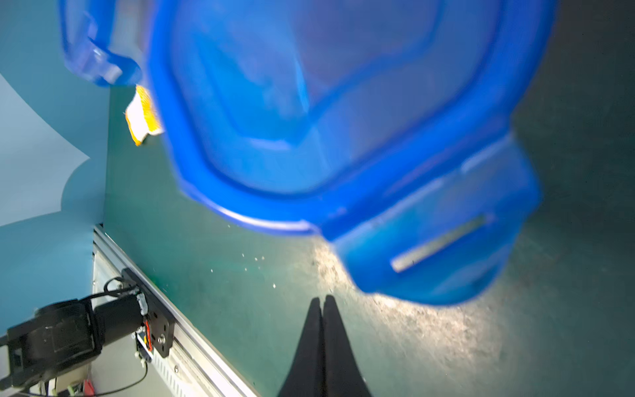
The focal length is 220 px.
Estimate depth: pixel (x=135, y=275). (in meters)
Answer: 0.448
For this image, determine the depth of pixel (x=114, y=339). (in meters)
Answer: 0.372
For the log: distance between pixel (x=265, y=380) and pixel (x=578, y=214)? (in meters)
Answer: 0.320
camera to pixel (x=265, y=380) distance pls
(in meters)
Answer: 0.262
